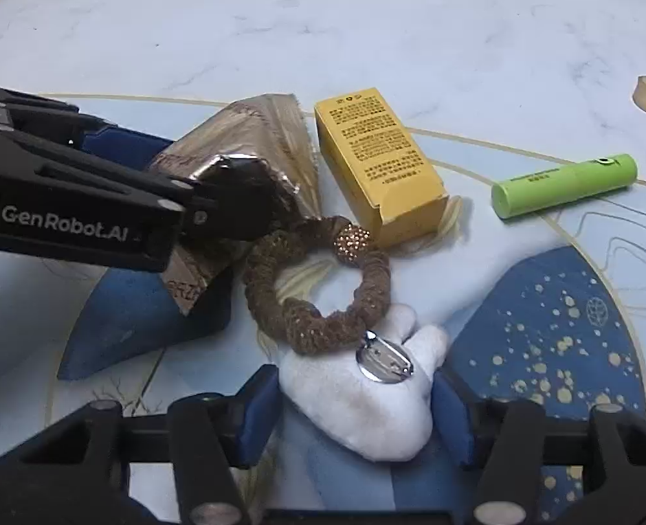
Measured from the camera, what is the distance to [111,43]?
13.60 inches

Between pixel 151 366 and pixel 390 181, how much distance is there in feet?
0.401

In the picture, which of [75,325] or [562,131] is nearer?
[75,325]

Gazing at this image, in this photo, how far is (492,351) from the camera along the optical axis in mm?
177

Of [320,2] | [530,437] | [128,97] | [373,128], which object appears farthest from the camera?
[320,2]

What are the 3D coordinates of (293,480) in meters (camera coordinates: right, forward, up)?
(-0.011, 0.158, -0.076)

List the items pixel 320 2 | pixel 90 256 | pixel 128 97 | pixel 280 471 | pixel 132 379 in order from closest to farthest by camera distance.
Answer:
pixel 90 256 → pixel 280 471 → pixel 132 379 → pixel 128 97 → pixel 320 2

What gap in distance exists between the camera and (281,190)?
0.581ft

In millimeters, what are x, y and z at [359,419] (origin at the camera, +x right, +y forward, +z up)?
(10, 131, -44)

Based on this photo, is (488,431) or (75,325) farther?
(75,325)

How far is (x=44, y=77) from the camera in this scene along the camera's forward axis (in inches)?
13.15

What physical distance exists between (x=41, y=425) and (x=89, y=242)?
11.3cm

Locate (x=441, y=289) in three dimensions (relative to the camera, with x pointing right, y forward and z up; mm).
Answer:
(49, 194, -11)

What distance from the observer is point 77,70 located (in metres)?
0.329

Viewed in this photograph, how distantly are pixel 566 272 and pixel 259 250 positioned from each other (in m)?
0.133

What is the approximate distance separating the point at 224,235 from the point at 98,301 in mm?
81

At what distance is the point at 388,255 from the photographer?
0.205 meters

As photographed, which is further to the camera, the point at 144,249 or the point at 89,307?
the point at 89,307

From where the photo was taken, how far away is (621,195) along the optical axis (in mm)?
213

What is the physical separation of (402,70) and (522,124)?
3.24 inches

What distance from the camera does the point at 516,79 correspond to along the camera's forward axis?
0.269 meters

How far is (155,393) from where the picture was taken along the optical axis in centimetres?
18.0
